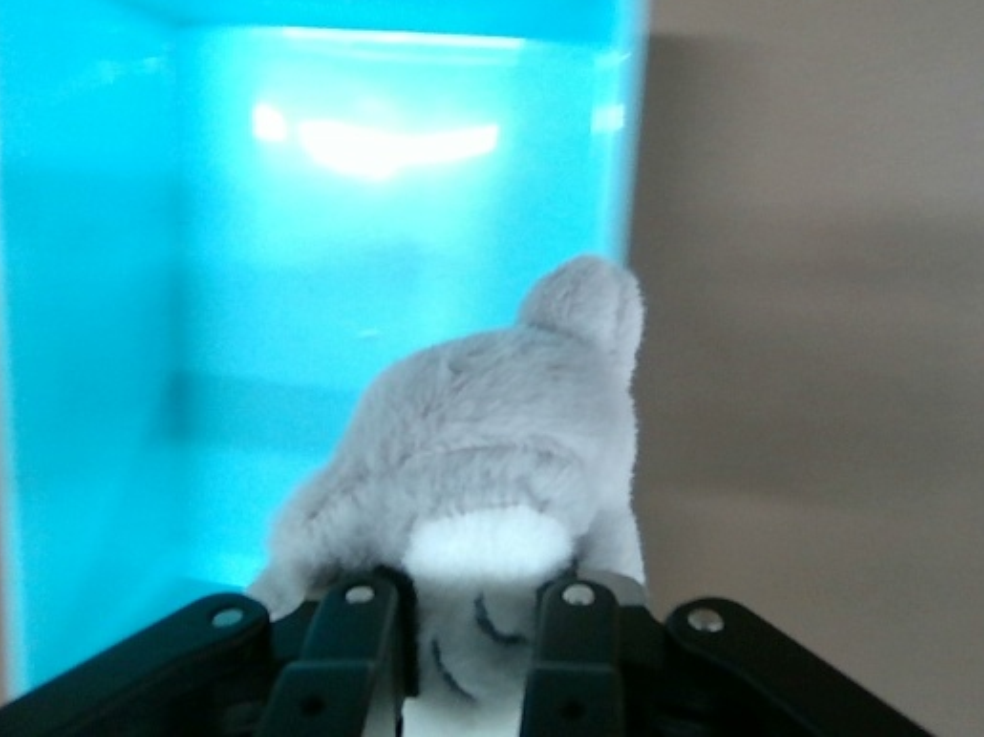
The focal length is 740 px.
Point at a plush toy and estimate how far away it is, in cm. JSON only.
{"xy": [478, 478], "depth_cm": 13.7}
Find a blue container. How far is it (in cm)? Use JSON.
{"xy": [279, 172], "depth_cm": 36.7}
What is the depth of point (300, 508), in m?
0.14
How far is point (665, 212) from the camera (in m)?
0.35
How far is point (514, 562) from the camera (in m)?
0.13
